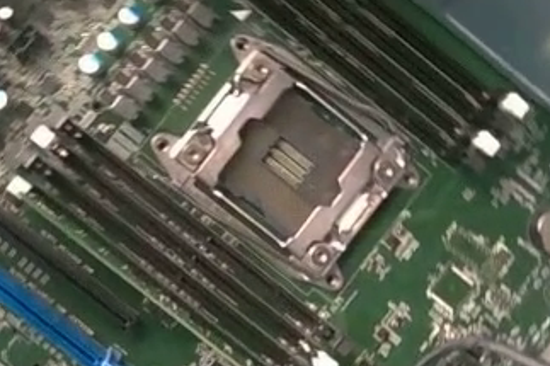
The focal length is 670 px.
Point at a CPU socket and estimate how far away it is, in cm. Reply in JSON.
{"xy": [271, 155], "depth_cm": 29.3}
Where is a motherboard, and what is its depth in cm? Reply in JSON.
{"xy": [203, 155], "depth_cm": 28.5}
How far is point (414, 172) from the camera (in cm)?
29.6
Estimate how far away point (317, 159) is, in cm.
29.2
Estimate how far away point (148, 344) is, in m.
0.289
